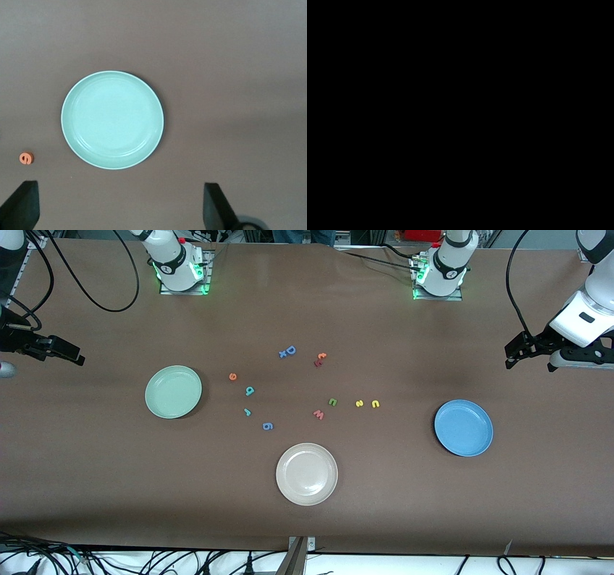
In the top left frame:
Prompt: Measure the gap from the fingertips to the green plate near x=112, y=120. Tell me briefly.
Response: The separation between the fingertips and the green plate near x=112, y=120 measures 401 mm.

